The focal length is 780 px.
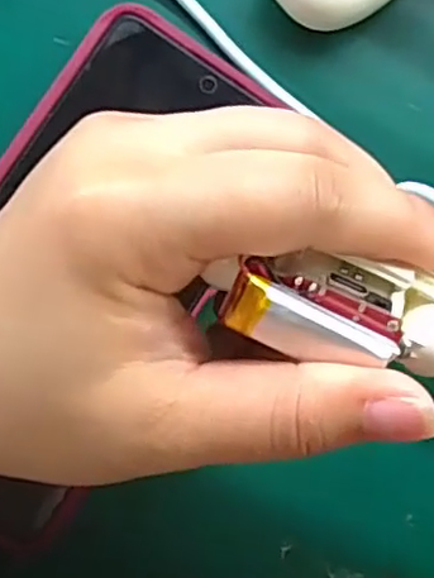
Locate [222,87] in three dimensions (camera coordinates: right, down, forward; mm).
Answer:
(2, -66, 253)

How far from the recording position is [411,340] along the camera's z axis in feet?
0.531

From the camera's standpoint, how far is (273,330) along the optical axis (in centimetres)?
15.5

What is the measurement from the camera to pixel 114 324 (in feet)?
0.497

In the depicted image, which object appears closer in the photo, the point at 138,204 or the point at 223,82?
the point at 138,204

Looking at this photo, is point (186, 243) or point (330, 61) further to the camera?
point (330, 61)

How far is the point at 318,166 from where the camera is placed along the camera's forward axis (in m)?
0.146

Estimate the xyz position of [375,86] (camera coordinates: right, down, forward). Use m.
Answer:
(0.056, -0.071, 0.269)

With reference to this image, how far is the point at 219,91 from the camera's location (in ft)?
0.832

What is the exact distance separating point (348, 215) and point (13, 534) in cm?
16.4

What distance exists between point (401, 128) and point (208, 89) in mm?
70

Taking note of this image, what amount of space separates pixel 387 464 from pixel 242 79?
0.141 metres

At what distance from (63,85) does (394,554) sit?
0.192 meters

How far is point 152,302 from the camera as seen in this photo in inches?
6.11

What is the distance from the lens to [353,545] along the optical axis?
267 mm

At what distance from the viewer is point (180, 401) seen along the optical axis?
155mm

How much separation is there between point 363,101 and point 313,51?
25mm

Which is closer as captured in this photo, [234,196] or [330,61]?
[234,196]

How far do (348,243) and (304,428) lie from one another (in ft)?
0.121

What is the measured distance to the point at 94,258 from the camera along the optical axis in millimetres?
145

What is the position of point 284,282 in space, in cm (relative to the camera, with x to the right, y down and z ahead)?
(1.4, -0.1, 15.4)
